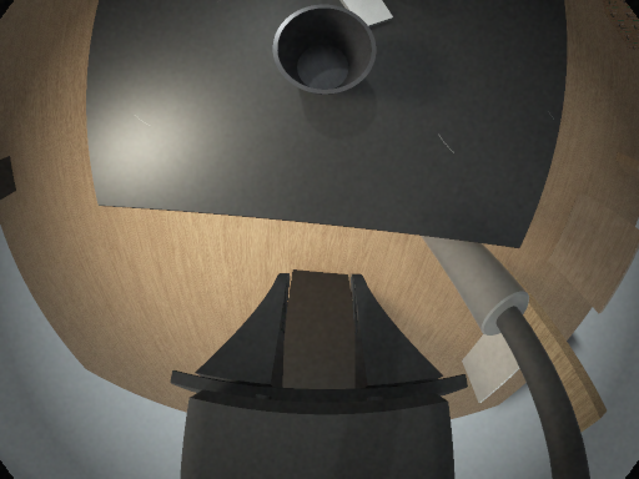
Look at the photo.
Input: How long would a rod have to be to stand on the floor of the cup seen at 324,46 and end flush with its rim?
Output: ~58 millimetres
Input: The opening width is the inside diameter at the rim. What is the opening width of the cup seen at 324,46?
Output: ~48 millimetres
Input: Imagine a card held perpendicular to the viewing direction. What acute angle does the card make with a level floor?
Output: ~30°
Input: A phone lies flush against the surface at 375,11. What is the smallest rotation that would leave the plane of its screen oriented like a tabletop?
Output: ~0°
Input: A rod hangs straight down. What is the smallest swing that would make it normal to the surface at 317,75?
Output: ~0°
